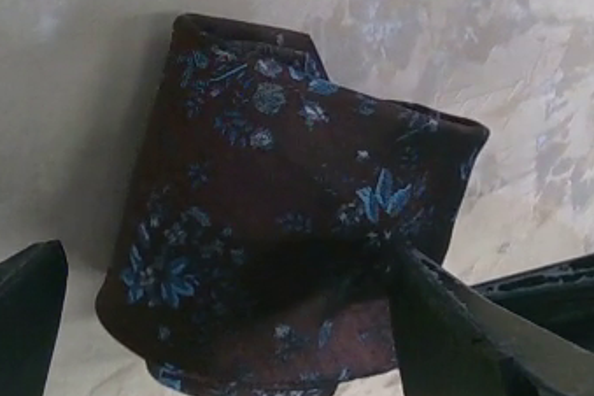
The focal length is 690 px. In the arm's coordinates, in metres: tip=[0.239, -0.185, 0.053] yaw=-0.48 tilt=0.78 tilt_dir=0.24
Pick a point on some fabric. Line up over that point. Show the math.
Fabric: pixel (275, 183)
Going straight down, the gripper lands at: (224, 256)
Error right in the picture ≈ 0.009 m
Error up in the picture ≈ 0.018 m
Picture right, in the arm's axes = (cos(yaw), sin(yaw)) = (cos(-0.48), sin(-0.48)) = (0.887, -0.462)
Picture up, in the arm's axes = (-sin(yaw), cos(yaw)) = (0.462, 0.887)
Move = error right × picture right + error up × picture up = 0.009 × (0.887, -0.462) + 0.018 × (0.462, 0.887) = (0.016, 0.012) m
Goal = tip + move = (0.239, -0.185) + (0.016, 0.012) = (0.255, -0.173) m
Length of the move = √(0.016² + 0.012²) = 0.02000 m
Lined up to begin with (within 0.02 m)? 0.02000 ≥ 0.02, so no
